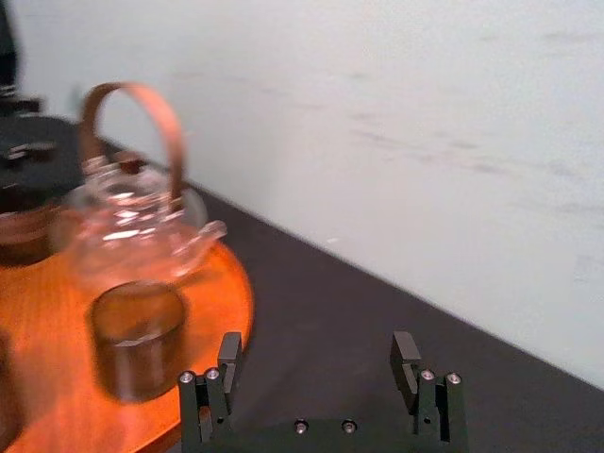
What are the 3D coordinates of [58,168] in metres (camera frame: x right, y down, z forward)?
(-0.393, -0.102, 0.589)

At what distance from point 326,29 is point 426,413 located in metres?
0.405

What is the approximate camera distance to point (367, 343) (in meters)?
0.363

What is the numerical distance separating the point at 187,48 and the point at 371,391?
52.2cm

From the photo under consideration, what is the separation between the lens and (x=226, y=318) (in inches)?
13.91

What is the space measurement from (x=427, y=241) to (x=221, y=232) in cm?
23.5

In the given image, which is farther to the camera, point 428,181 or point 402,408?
point 428,181

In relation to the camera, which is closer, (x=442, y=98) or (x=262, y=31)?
(x=442, y=98)

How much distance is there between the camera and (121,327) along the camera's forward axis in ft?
0.959

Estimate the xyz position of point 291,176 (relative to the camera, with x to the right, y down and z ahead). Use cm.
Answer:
(-1.8, -7.6, 51.0)

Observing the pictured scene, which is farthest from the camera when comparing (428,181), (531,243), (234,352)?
(428,181)

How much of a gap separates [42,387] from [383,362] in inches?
10.70

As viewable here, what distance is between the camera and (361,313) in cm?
39.9

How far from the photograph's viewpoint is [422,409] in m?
0.143

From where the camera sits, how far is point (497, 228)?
377 mm

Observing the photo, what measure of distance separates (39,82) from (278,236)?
75.6 centimetres

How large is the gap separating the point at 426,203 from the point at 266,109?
0.800ft

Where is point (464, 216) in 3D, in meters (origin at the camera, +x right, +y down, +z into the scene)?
(0.170, -0.017, 0.392)

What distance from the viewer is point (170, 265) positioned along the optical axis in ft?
1.127

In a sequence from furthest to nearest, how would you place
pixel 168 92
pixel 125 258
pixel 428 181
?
pixel 168 92 → pixel 428 181 → pixel 125 258

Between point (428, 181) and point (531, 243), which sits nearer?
point (531, 243)

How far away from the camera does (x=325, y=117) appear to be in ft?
1.478

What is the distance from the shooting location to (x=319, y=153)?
47.2 centimetres
